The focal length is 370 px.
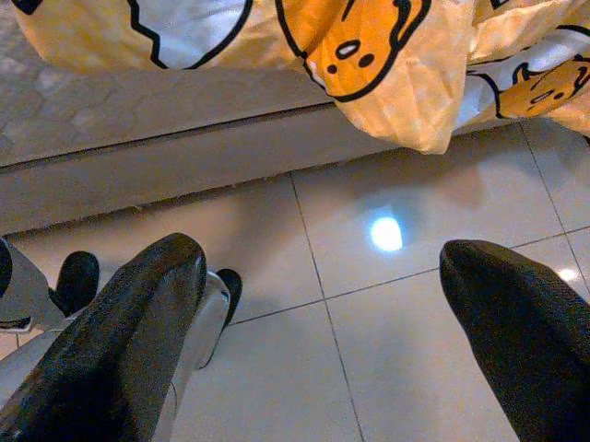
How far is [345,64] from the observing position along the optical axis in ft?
1.005

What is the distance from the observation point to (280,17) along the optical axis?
0.299 m

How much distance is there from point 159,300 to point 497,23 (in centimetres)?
41.4

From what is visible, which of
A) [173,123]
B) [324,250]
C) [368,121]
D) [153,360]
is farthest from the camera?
[324,250]

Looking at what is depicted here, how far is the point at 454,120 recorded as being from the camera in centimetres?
32.8

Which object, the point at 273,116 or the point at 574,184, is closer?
the point at 273,116

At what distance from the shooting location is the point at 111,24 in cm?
26.7

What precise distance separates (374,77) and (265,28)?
0.320ft

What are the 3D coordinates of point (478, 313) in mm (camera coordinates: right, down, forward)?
(42, 22, 85)

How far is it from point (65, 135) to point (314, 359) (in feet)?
1.691

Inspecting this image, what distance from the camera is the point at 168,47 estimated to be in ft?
0.969

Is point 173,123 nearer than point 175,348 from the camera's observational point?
No

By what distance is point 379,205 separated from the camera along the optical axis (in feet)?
2.412

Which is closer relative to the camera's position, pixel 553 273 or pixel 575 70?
pixel 553 273

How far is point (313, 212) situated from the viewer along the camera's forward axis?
72.3 cm

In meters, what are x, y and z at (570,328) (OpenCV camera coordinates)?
(0.045, 0.018, 0.061)

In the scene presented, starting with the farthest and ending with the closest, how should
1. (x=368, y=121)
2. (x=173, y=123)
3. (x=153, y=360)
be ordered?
(x=173, y=123) → (x=368, y=121) → (x=153, y=360)

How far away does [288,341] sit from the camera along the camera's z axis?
667mm

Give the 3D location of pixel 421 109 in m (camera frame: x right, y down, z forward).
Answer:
(0.103, -0.089, 0.304)

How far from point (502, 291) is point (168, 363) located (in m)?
0.071

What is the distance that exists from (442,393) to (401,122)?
0.563 m

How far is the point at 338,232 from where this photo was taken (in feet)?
2.361

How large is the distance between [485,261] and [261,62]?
31.1 cm
